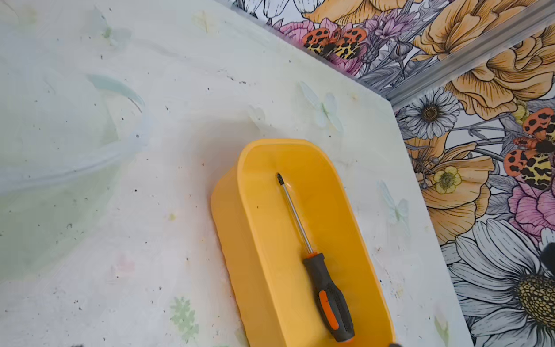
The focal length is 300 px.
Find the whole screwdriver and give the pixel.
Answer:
[311, 256]

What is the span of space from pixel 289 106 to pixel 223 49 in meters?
0.133

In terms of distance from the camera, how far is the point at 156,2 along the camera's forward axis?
366mm

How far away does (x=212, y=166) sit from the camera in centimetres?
33.0

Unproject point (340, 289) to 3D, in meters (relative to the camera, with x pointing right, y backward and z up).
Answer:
(0.074, -0.370, -0.134)

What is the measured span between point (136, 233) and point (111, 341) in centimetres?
8.1

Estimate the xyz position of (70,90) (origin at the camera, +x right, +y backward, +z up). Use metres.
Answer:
(-0.184, -0.247, 0.069)

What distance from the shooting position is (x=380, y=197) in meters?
0.604

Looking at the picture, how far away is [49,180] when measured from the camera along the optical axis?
0.682 feet

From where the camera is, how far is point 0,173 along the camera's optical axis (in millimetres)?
188

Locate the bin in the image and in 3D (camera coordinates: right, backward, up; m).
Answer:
(228, 215), at (-0.048, -0.274, -0.037)

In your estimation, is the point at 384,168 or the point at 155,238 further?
the point at 384,168

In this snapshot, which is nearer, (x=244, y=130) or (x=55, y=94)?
(x=55, y=94)

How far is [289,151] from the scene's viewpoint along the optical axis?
350 millimetres

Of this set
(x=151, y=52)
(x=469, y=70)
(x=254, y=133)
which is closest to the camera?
(x=151, y=52)

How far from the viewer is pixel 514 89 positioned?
29.15 inches

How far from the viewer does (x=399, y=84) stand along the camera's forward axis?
86.0 centimetres

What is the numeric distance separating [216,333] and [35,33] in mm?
297

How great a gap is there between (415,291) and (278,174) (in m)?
0.357
